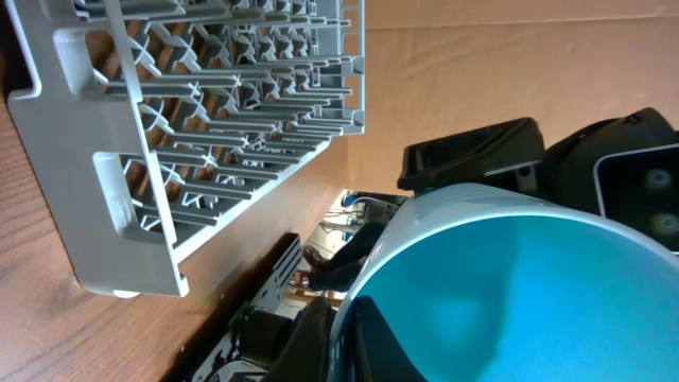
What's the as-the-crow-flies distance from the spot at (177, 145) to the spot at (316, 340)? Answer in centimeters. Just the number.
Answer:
31.5
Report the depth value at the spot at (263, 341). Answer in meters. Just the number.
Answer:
0.432
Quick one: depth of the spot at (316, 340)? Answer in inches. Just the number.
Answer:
2.7
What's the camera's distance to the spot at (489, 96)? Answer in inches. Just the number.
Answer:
29.2
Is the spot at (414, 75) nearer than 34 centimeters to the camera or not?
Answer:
no
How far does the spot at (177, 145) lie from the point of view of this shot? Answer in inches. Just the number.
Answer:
13.1
